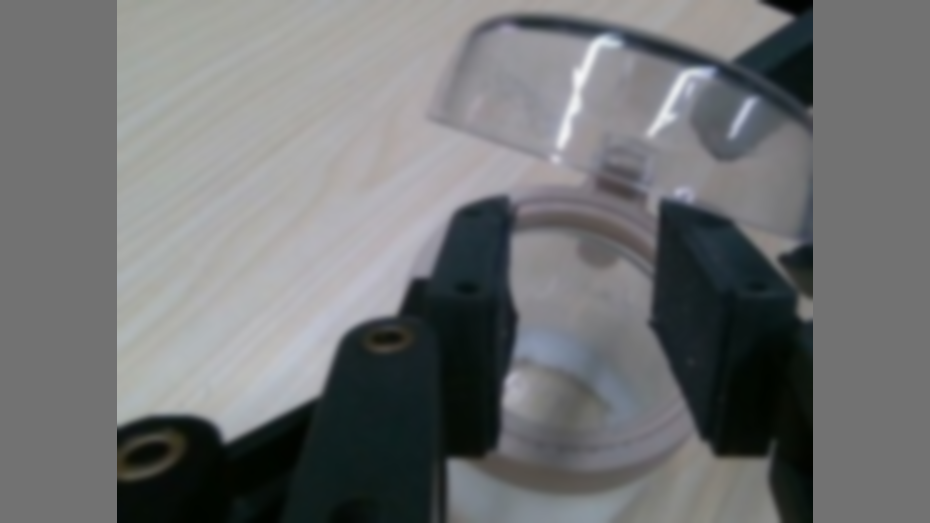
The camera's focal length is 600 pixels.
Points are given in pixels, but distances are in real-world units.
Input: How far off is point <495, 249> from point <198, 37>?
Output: Close to 32.8 cm.
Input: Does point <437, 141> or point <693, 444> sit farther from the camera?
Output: My answer is point <437, 141>.
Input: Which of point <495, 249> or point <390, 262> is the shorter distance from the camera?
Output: Point <495, 249> is closer to the camera.
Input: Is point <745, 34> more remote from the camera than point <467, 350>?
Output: yep
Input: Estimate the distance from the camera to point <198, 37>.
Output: It's 35.3 cm away.
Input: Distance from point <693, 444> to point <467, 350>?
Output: It's about 17.1 cm.
